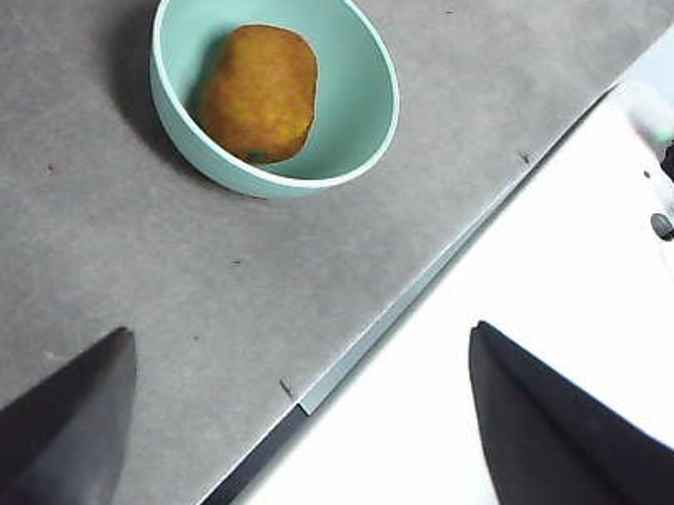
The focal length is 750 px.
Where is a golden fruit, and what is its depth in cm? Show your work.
Pixel: (257, 90)
Opposite edges: (202, 83), (315, 103)
Size in pixels = sqrt((315 - 202)^2 + (103 - 83)^2) = 115 px
Real size: about 5.3 cm
Distance = focal length * real size / size in pixels = 750 * 5.3 / 115 = 34.6 cm
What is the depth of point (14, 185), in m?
0.319
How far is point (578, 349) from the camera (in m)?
0.415
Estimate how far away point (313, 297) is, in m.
0.359
